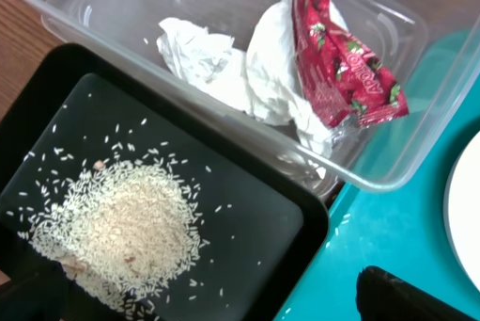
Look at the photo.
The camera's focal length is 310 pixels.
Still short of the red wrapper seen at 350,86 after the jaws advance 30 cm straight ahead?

No.

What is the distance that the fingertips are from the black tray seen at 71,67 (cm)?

25.7 cm.

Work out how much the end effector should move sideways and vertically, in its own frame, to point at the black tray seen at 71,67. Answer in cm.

12.9 cm to the left; 3.4 cm up.

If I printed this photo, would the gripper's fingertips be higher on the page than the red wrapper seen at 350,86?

No.

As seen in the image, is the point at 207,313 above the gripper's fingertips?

No.

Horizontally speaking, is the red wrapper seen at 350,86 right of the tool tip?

Yes.

